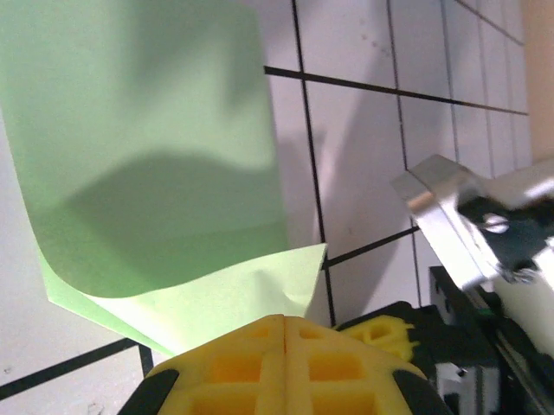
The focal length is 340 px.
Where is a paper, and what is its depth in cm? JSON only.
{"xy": [135, 99], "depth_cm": 11.9}
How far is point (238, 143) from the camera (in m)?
0.148
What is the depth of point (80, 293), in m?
0.106
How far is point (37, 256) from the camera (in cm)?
9.9
